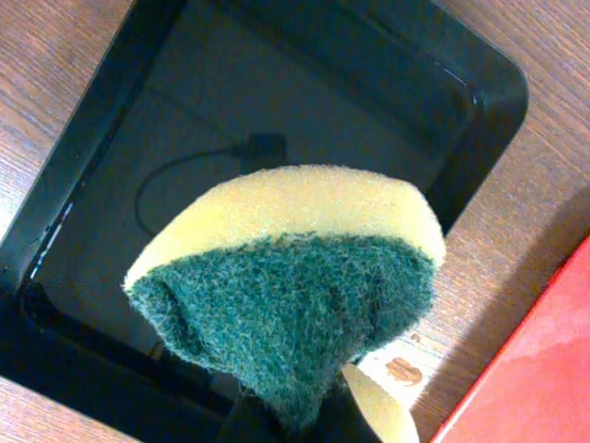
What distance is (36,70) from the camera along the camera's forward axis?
0.714ft

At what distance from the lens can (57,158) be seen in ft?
0.631

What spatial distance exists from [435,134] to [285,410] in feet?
0.686

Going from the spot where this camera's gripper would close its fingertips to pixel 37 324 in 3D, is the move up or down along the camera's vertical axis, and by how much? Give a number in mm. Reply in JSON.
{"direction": "down", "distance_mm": 27}

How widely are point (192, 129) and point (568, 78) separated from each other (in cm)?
23.1

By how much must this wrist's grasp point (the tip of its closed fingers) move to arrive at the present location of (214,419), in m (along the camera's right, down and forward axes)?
(-0.052, 0.093, 0.160)

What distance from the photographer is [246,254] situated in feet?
0.216

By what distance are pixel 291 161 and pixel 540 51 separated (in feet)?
0.543

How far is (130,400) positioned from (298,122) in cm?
18.9

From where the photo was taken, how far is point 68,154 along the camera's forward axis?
200 mm

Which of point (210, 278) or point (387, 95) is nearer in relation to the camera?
point (210, 278)

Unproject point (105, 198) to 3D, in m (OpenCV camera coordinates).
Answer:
(-0.109, -0.013, 0.230)

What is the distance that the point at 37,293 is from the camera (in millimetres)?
234

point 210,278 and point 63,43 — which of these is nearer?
point 210,278

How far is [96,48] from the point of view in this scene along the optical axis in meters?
0.219

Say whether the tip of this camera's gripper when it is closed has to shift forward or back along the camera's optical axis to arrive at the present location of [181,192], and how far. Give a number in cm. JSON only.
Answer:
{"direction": "forward", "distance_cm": 13.8}

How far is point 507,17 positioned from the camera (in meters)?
0.234

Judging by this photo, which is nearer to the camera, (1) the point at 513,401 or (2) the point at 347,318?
(2) the point at 347,318

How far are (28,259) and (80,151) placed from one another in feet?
0.224

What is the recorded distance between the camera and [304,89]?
228 mm

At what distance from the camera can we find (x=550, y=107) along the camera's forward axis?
0.245 metres

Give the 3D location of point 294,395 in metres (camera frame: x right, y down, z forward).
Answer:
(0.000, 0.031, 0.070)

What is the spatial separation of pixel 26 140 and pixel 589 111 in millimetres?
338

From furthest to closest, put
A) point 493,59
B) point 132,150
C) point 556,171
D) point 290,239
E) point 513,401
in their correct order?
point 513,401 > point 556,171 > point 132,150 > point 493,59 > point 290,239

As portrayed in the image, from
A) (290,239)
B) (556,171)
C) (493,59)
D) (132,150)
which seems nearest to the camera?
(290,239)

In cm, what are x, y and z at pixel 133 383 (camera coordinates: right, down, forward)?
(-9.9, 9.9, 24.5)

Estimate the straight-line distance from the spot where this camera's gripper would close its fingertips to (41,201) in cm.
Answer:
17.2
